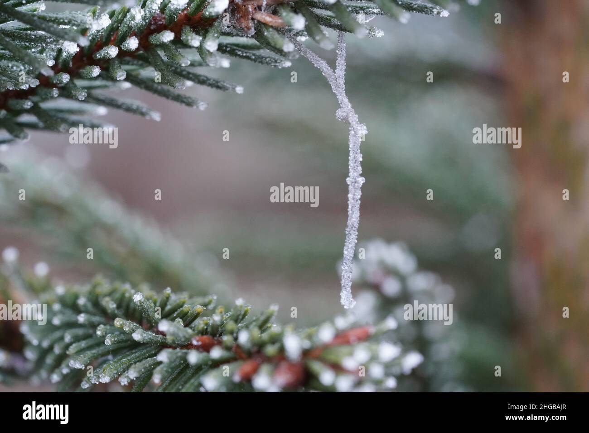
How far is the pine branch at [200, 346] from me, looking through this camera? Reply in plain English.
Close to 14.8 cm.
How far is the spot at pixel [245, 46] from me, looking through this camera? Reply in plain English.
Close to 16.4 cm.
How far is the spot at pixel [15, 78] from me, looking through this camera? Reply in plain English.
Close to 15.2 cm.
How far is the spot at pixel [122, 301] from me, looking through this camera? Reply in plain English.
Close to 17.0 cm.
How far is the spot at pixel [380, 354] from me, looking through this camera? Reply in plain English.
Close to 13.0 cm.
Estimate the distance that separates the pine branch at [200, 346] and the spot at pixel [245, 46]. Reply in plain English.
Best guess: 6.5 cm.
